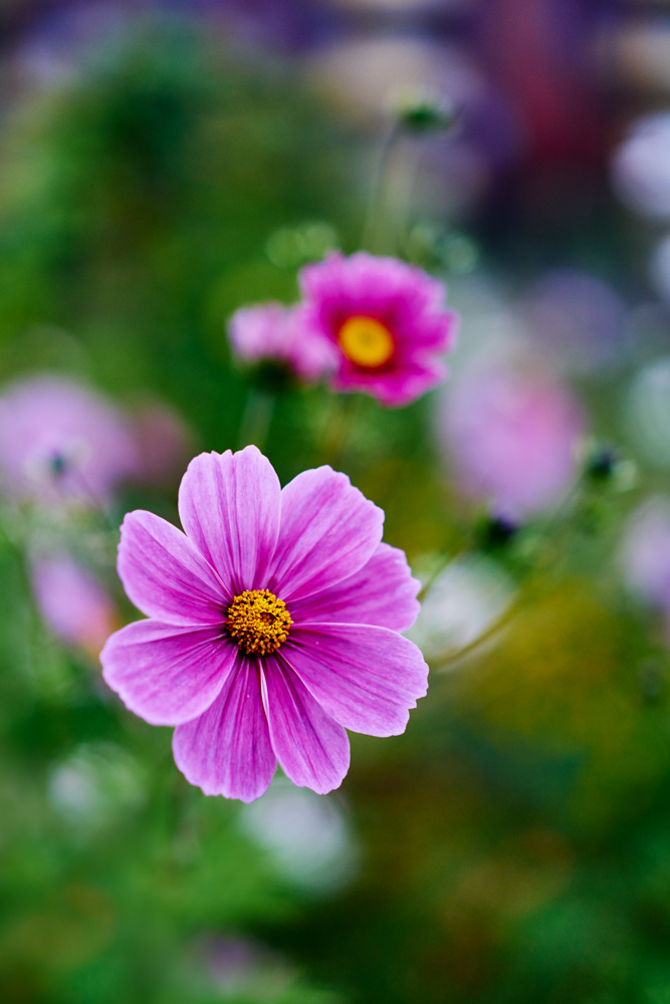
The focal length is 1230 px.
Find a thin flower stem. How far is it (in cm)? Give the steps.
Location: (378, 192)
Opposite edges: (367, 249), (394, 122)
Apparent size = √((394 − 367)² + (249 − 122)²) = 130 px
Real size ≈ 4.0 cm
Distance from the camera = focal length × real size ÷ apparent size = 1230 × 4.0 ÷ 130 = 37.8 cm
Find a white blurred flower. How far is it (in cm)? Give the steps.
Location: (303, 835)
Opposite edges: (259, 798), (351, 879)
Apparent size = √((351 − 259)² + (879 − 798)²) = 123 px
Real size ≈ 4.8 cm
Distance from the camera = focal length × real size ÷ apparent size = 1230 × 4.8 ÷ 123 = 48.0 cm
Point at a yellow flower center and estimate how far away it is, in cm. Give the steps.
Location: (258, 621)
Opposite edges: (244, 590), (271, 652)
Apparent size = √((271 − 244)² + (652 − 590)²) = 68 px
Real size ≈ 1.4 cm
Distance from the camera = focal length × real size ÷ apparent size = 1230 × 1.4 ÷ 68 = 25.3 cm
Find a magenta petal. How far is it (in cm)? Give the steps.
Location: (232, 514)
Opposite edges: (222, 454), (246, 588)
Apparent size = √((246 − 222)² + (588 − 454)²) = 136 px
Real size ≈ 2.9 cm
Distance from the camera = focal length × real size ÷ apparent size = 1230 × 2.9 ÷ 136 = 26.2 cm
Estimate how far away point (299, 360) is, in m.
0.330
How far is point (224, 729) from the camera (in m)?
0.253
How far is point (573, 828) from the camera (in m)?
0.544
